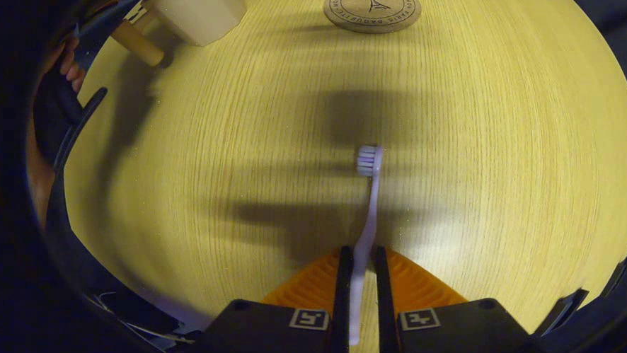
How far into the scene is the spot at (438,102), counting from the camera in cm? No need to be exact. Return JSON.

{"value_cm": 14}

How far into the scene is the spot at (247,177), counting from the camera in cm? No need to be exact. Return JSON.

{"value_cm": 17}

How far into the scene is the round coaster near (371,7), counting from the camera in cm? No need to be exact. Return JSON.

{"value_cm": 15}

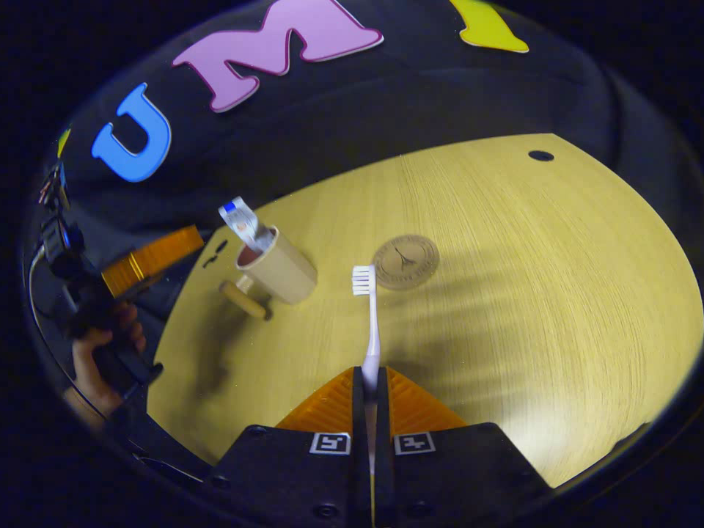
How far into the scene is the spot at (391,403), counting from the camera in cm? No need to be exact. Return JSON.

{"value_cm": 9}

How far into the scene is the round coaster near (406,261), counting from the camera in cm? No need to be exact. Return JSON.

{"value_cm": 29}

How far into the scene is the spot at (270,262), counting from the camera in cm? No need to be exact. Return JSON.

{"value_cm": 28}

